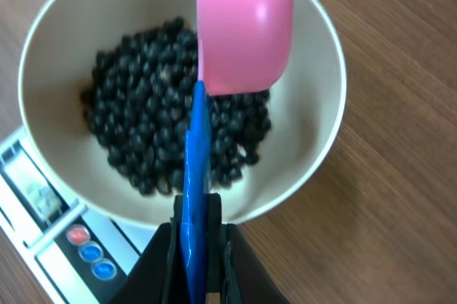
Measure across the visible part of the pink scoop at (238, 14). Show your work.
Real span ≈ 3.5 cm
Opposite edges: (197, 14), (293, 14)
Apparent span = 293 - 197 = 96 px
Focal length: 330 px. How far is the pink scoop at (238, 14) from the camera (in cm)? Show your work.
Distance = focal length · real span / apparent span = 330 · 3.5 / 96 = 12.0 cm
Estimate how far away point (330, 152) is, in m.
0.261
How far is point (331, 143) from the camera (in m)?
0.158
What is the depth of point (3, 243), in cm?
23.8
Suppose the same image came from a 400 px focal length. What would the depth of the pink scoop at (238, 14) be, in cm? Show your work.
Distance = focal length · real span / apparent span = 400 · 3.5 / 96 = 14.6 cm
